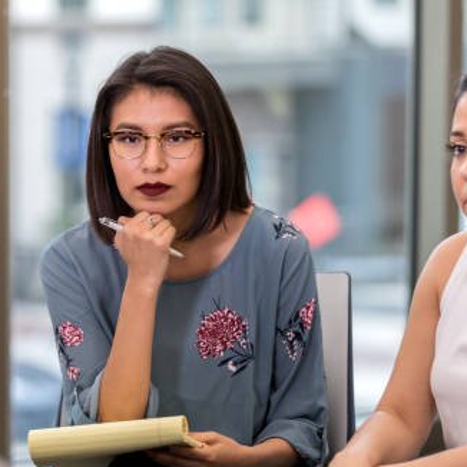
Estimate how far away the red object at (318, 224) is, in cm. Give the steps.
Endpoints: (302, 199), (333, 239)
True size ≈ 10.1 cm
Size in the image = √((333 − 302)² + (239 − 199)²) = 51 px
Focal length ≈ 2550 px
Depth = focal length × true size / size in the image = 2550 × 10.1 / 51 = 505.0 cm
